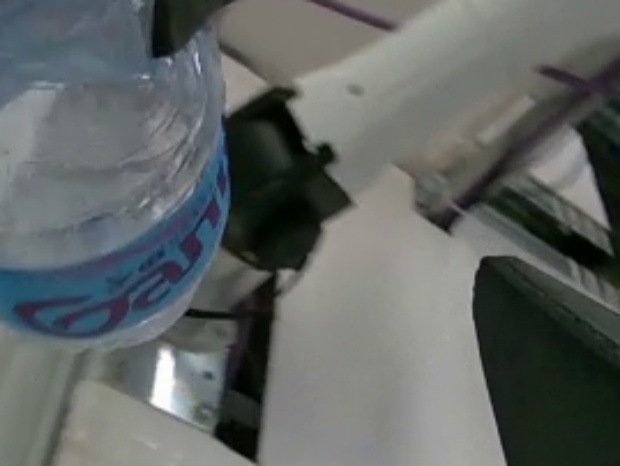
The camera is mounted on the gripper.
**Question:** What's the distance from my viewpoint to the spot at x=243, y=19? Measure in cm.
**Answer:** ~82.3 cm

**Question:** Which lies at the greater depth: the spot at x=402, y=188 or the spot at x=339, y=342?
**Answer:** the spot at x=402, y=188

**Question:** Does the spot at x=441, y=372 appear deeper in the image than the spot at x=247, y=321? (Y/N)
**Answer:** Y

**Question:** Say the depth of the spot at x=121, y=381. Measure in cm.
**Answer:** ~53.7 cm

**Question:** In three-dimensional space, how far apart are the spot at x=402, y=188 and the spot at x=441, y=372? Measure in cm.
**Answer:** ~22.4 cm

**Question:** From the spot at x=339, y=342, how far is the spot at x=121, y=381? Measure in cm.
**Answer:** ~21.7 cm

